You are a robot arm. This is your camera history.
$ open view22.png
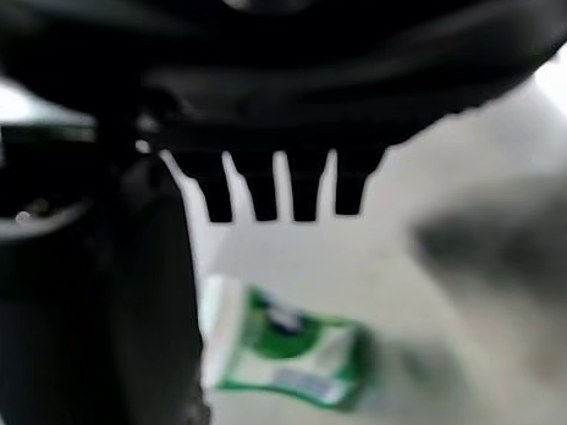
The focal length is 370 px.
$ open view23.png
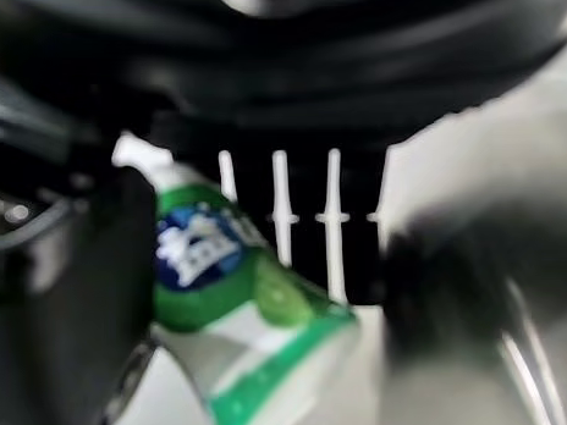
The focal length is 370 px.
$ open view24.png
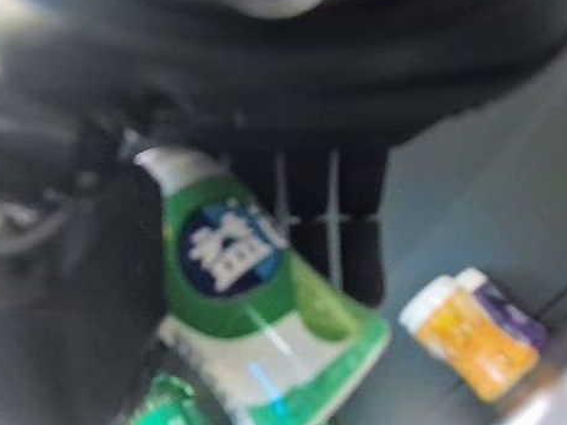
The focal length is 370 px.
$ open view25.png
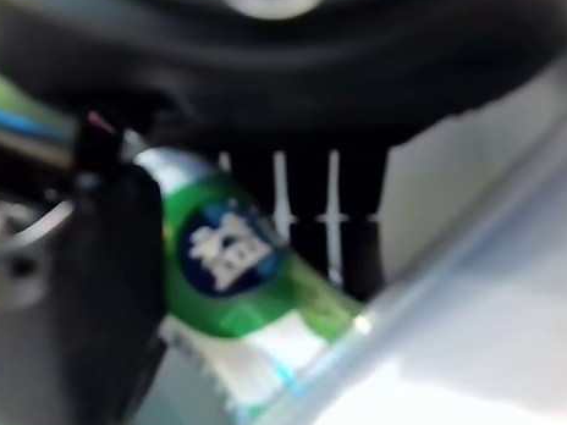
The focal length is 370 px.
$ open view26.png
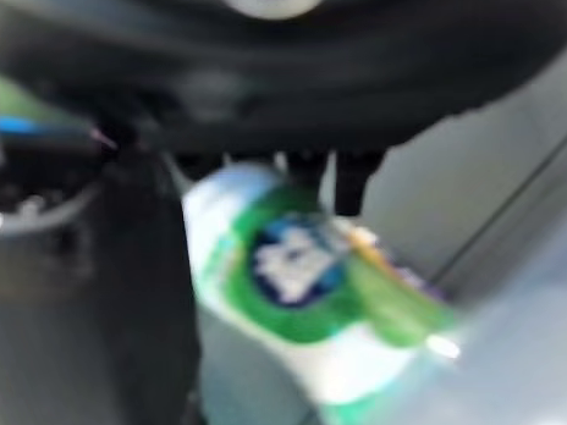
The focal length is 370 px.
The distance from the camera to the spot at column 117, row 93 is 53mm.
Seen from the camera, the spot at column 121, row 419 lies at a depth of 62mm.
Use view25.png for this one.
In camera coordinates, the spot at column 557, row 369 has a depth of 83mm.
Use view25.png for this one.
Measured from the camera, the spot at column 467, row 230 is 91mm away.
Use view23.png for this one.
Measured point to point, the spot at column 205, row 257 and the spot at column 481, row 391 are 71mm apart.
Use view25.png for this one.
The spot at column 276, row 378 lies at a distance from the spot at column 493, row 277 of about 57mm.
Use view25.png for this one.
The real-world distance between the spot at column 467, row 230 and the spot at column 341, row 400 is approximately 51mm.
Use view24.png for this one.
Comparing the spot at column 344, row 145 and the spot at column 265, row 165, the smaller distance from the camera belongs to the spot at column 344, row 145.
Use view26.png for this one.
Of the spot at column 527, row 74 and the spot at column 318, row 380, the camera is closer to the spot at column 527, row 74.
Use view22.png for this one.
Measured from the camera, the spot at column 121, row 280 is 63mm away.
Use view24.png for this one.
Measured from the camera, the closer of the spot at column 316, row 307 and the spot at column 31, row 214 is the spot at column 31, row 214.
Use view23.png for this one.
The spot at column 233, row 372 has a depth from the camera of 75mm.
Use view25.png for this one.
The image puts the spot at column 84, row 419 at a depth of 62mm.
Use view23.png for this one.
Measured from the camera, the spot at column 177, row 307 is 78mm away.
